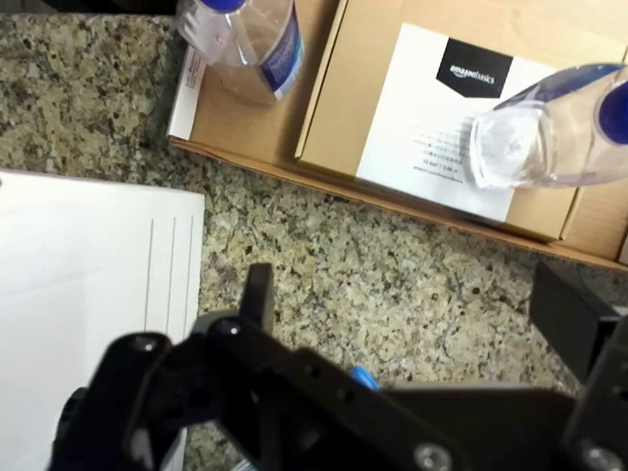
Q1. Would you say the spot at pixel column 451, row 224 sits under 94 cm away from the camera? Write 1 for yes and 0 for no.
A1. 1

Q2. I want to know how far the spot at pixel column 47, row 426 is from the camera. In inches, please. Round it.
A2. The camera is 9 in from the spot at pixel column 47, row 426.

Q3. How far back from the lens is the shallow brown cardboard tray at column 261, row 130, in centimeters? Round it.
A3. Close to 42 cm.

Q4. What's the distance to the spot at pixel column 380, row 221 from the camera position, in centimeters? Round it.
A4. I'd estimate 43 cm.

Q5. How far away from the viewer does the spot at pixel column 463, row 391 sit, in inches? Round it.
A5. 4 in, roughly.

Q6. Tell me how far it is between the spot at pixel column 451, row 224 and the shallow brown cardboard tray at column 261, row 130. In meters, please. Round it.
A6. I get 0.18 m.

